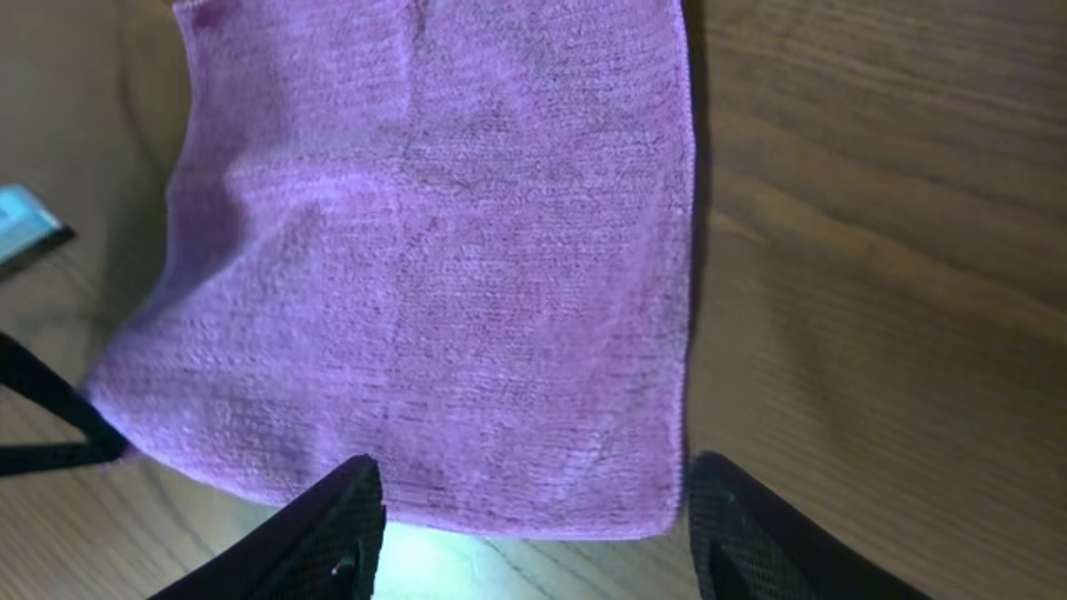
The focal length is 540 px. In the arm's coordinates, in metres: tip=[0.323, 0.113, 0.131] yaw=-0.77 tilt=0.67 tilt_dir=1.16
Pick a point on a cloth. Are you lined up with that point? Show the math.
Cloth: at (417, 310)
Spot straight below the gripper: (618, 442)
Error right in the picture ≈ -0.094 m
Error up in the picture ≈ 0.059 m
Picture right, in the arm's axes = (cos(yaw), sin(yaw)) = (cos(-0.77), sin(-0.77)) = (0.718, -0.696)
Picture up, in the arm's axes = (-sin(yaw), cos(yaw)) = (0.696, 0.718)
Move = error right × picture right + error up × picture up = -0.094 × (0.718, -0.696) + 0.059 × (0.696, 0.718) = (-0.026, 0.108) m
Target = tip + move = (0.323, 0.113) + (-0.026, 0.108) = (0.297, 0.221) m
Length of the move = √((-0.026)² + 0.108²) = 0.111 m
Lined up (within 0.02 m)? 0.111 ≥ 0.02, so no
